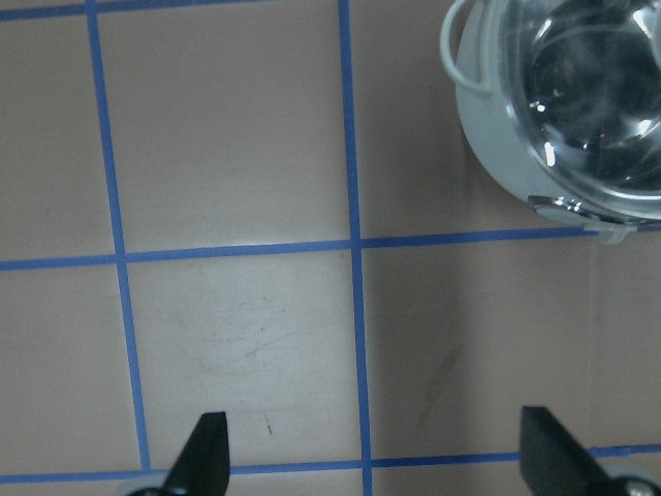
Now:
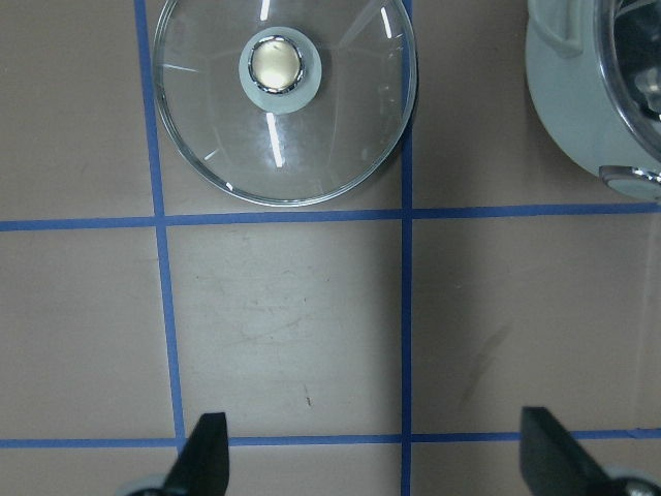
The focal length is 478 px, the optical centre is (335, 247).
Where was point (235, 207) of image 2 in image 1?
[192, 242]
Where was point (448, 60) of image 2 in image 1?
[387, 100]
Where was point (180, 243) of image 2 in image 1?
[140, 279]
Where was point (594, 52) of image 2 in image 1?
[501, 93]
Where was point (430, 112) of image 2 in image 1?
[372, 148]
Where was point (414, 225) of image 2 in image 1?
[363, 255]
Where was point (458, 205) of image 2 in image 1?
[404, 234]
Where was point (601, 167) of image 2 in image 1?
[529, 197]
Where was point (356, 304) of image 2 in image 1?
[312, 332]
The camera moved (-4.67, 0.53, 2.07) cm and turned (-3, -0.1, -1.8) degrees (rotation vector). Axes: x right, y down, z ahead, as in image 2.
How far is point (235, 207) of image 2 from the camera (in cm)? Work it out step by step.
Same point in image 1: (192, 242)
Lens distortion: small
Without the rotation = (192, 242) rotated by (3, 0.1, 1.8) degrees = (193, 212)
Disparity in x = 193 - 235 = -42 px
Pixels from centre = 193 - 335 = -142 px
Depth = (focal length * move right - pixels from centre * move ahead) / disparity = (478 * (-4.67) - (-142) * 2.07) / (-42) = (-2232.26 - (-293.94)) / (-42) = -1938.32 / (-42) = 46.2 cm
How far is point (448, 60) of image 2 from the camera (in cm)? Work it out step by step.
Same point in image 1: (387, 100)
Lens distortion: small
Without the rotation = (387, 100) rotated by (3, 0.1, 1.8) degrees = (394, 74)
Disparity in x = 394 - 448 = -54 px
Pixels from centre = 394 - 335 = 59 px
Depth = (focal length * move right - pixels from centre * move ahead) / disparity = (478 * (-4.67) - 59 * 2.07) / (-54) = (-2232.26 - 122.13) / (-54) = -2354.39 / (-54) = 43.6 cm
